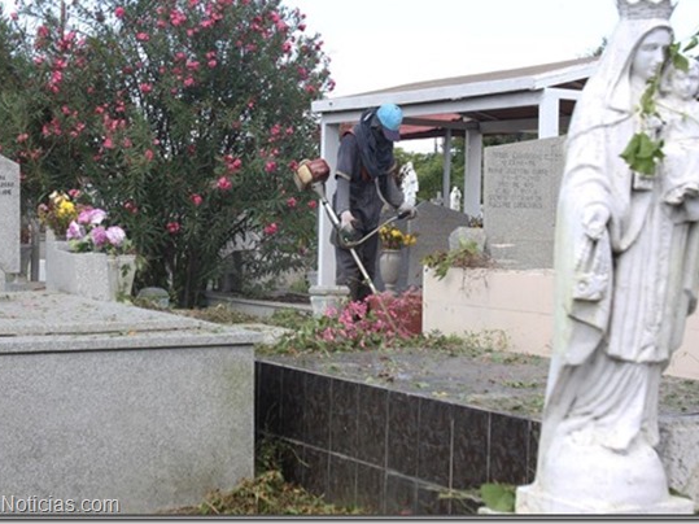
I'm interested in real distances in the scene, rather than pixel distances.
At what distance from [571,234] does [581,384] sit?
55 cm

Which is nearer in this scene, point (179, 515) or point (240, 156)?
point (179, 515)

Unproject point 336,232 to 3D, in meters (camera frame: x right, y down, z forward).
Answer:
(-0.10, -0.22, 9.85)

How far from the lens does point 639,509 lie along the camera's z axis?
4481 mm

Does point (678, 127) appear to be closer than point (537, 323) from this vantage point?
Yes

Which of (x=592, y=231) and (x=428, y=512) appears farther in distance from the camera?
(x=428, y=512)

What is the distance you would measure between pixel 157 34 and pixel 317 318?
8.14 metres

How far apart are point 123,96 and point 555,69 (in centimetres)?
598

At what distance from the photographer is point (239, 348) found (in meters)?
6.92

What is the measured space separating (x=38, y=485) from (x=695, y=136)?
11.9 ft

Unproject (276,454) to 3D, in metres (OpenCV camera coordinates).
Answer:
(-0.40, 1.05, 7.15)

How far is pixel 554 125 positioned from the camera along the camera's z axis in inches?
487

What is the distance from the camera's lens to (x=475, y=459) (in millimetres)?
5650

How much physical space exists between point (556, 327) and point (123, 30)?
518 inches

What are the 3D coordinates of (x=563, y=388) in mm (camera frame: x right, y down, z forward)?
(746, 441, 4568)

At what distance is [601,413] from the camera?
4.57 m

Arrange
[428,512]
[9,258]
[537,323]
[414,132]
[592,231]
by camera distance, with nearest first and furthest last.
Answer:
[592,231]
[428,512]
[537,323]
[9,258]
[414,132]

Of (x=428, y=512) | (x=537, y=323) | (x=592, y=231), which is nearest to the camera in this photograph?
(x=592, y=231)

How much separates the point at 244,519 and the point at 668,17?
9.14 ft

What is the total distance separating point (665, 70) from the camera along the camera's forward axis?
15.0 ft

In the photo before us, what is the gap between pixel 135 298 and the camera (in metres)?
12.6

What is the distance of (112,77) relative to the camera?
1649 cm

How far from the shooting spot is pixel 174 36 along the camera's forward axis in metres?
16.4
